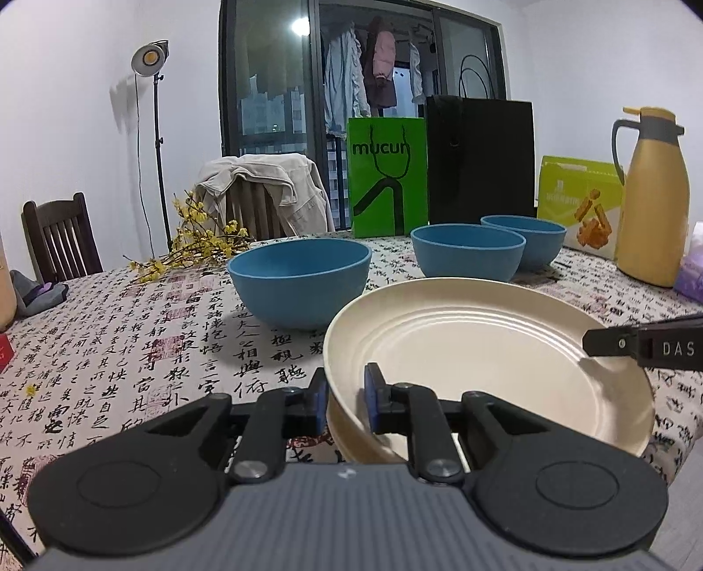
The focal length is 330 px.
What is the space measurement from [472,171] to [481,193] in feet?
0.180

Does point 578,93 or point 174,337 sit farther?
point 578,93

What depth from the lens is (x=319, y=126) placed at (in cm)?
200.9

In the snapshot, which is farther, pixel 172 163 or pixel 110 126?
pixel 172 163

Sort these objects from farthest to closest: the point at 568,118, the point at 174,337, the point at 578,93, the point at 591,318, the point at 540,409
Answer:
the point at 568,118
the point at 578,93
the point at 174,337
the point at 591,318
the point at 540,409

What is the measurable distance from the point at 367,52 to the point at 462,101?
8.172 feet

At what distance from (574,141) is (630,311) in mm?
2761

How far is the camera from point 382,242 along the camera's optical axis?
692mm

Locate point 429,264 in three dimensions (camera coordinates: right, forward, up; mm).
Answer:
(95, 381, 34)

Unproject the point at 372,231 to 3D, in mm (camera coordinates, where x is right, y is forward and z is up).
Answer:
(55, 741, 141)

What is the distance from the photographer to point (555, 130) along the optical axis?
89.83 inches

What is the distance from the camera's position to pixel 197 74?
1515mm

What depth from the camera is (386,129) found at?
658mm

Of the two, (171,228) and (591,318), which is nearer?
(591,318)

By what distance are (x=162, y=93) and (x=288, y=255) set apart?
5.799 ft

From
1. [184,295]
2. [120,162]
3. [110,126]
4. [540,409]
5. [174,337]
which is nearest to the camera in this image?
[540,409]

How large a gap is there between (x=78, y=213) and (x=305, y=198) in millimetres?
944

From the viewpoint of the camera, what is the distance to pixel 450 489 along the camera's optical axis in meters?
0.051

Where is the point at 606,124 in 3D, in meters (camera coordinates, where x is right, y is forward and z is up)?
(2.078, 1.769, 1.360)

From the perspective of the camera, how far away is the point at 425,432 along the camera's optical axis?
0.239 feet

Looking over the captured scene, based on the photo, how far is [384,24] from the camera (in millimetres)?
2285

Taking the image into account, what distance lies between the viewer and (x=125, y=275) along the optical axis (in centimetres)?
59.6

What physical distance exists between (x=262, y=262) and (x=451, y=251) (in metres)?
0.221
